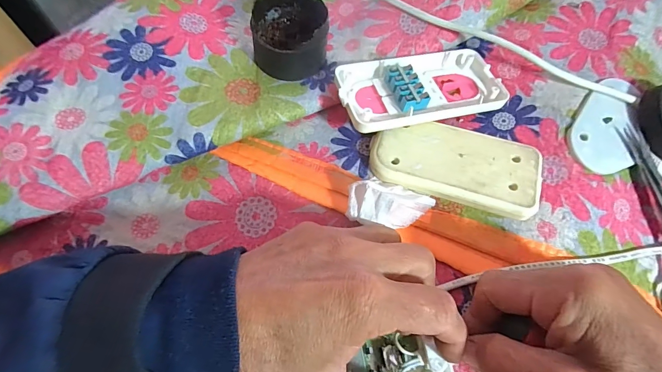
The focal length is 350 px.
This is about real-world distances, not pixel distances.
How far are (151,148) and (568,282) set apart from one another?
0.831ft

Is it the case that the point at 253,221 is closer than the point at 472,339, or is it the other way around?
the point at 472,339

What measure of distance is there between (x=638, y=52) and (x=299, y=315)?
34.2cm

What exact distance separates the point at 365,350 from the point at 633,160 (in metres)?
0.23

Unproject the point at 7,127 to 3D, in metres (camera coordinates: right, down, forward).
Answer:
(-0.210, -0.038, 0.220)

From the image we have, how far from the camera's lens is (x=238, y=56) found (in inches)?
11.00

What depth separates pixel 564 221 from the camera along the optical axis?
0.24 m

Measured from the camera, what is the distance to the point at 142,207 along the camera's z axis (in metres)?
0.25

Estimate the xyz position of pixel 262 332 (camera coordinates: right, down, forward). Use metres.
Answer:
(-0.031, 0.065, 0.155)

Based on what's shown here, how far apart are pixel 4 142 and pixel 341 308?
0.23 meters

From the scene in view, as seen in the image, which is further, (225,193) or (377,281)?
(225,193)

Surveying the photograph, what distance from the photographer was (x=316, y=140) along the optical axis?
0.879 feet

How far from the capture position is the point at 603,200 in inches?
9.97

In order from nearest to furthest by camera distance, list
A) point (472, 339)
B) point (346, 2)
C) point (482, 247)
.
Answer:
point (472, 339), point (482, 247), point (346, 2)

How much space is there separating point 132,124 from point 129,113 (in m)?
0.01

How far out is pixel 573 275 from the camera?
0.17 m

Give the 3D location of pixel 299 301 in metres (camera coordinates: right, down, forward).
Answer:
(-0.015, 0.052, 0.158)

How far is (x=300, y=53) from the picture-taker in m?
0.26

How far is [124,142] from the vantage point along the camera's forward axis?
0.23 metres

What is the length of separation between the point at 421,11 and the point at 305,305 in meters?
0.25

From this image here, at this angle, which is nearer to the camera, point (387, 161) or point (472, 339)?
point (472, 339)

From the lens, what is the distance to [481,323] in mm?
204

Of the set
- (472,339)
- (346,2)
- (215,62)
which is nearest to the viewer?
(472,339)
